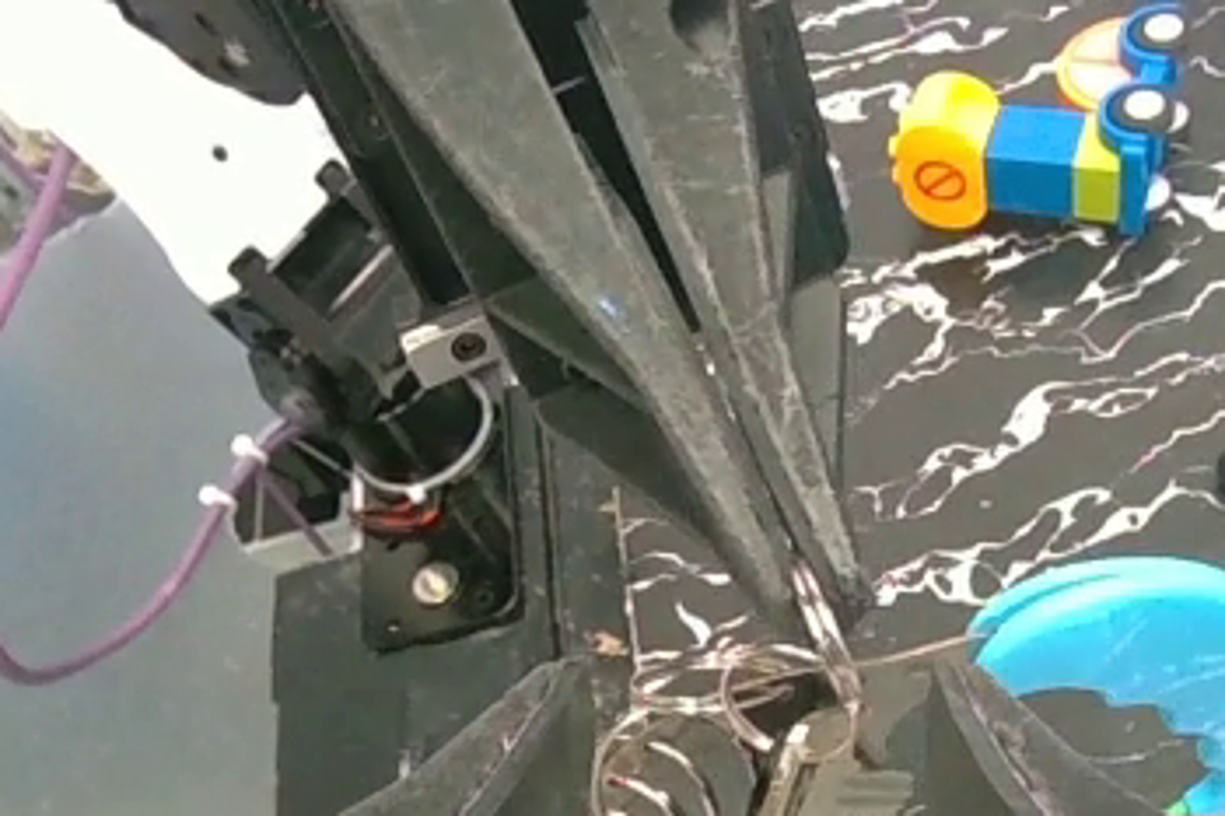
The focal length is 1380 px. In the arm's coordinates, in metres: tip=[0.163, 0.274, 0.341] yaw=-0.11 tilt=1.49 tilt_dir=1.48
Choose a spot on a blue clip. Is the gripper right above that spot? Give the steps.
Blue clip: pixel (1163, 635)
Where the gripper would land: (817, 813)
Gap right in the image ~ 0.047 m
Gap up in the image ~ 0.024 m
Image right, in the arm's axes = (cos(yaw), sin(yaw)) = (cos(-0.11), sin(-0.11)) = (0.994, -0.110)
Image up, in the arm's axes = (-sin(yaw), cos(yaw)) = (0.110, 0.994)
Move = gap right * image right + gap up * image up = 0.047 * (0.994, -0.110) + 0.024 * (0.110, 0.994) = (0.049, 0.019) m
New position = tip + move = (0.163, 0.274) + (0.049, 0.019) = (0.212, 0.293) m
Length of the move = sqrt(0.049**2 + 0.019**2) = 0.053 m
Lined up (within 0.02 m)? 0.053 >= 0.02, so no
